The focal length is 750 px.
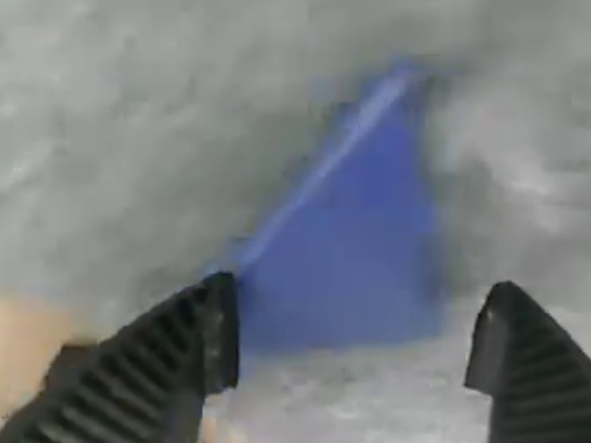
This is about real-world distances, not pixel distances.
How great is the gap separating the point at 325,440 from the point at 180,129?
0.237ft

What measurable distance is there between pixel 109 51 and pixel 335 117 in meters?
0.04

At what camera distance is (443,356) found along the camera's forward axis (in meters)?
0.14

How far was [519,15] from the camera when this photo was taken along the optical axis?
0.337 ft

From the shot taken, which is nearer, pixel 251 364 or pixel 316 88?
pixel 316 88

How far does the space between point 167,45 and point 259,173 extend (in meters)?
0.03

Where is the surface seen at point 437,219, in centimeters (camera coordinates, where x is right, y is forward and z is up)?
(2.3, 12.2, 0.0)

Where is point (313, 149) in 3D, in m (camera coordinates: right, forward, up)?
(0.003, 0.116, 0.011)

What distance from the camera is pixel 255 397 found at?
0.15 metres

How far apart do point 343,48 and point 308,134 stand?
0.01 meters

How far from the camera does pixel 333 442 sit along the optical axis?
0.15 metres

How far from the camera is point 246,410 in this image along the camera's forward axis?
0.15m

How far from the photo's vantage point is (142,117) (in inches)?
4.60

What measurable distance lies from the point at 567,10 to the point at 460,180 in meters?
0.03

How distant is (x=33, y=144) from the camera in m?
0.12

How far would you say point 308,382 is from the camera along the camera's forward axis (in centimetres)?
14.5

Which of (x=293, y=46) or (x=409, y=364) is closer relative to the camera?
(x=293, y=46)

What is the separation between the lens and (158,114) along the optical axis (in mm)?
116

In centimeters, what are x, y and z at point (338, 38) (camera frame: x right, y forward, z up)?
(0.6, 10.7, 2.6)

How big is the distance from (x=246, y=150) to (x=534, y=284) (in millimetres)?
53
